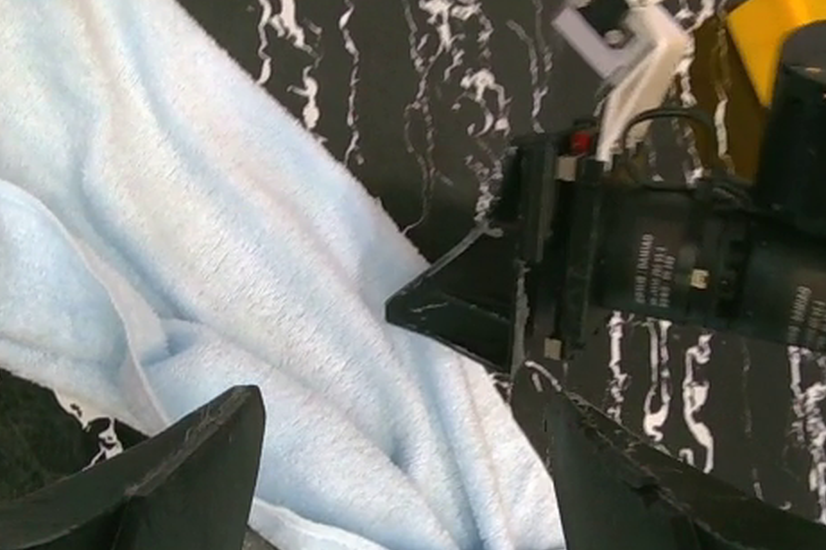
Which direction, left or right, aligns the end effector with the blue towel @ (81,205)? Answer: left
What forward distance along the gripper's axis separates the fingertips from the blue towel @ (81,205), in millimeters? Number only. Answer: 153
